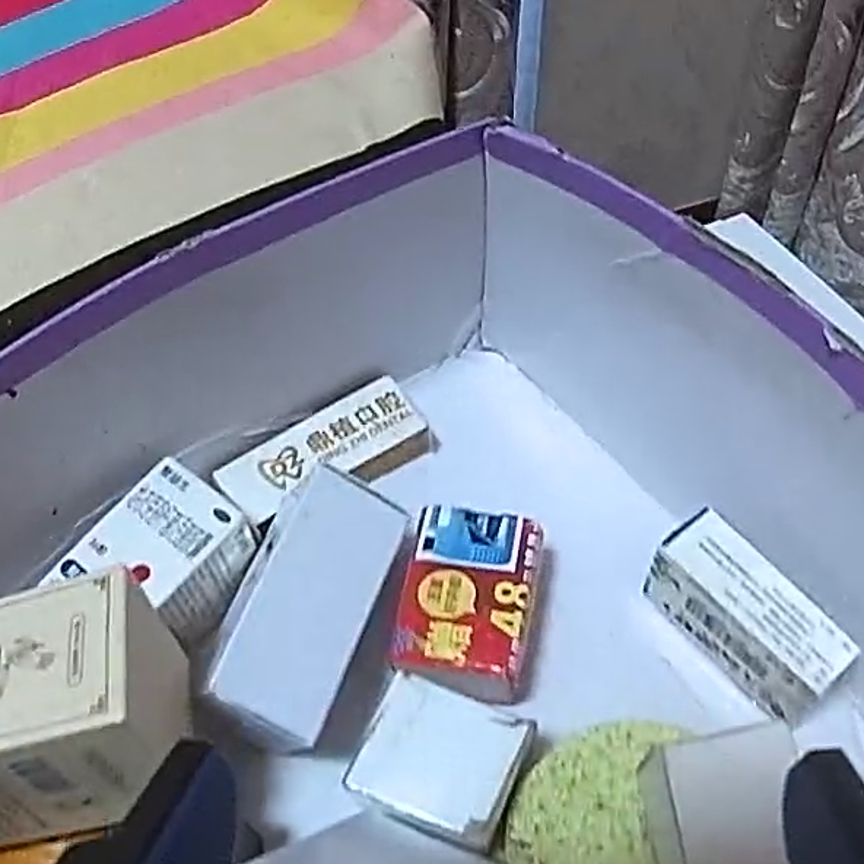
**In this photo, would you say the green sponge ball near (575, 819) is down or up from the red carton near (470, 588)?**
Down

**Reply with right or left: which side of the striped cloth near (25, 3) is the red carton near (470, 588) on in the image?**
Right

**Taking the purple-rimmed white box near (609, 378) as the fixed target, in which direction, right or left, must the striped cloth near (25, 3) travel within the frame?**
Right

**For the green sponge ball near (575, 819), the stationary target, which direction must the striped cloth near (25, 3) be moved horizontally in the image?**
Right

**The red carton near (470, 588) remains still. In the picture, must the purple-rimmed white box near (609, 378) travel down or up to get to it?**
Down

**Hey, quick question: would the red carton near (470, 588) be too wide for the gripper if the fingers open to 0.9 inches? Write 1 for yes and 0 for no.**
1

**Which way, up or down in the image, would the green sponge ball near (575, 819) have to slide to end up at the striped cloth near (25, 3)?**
Up

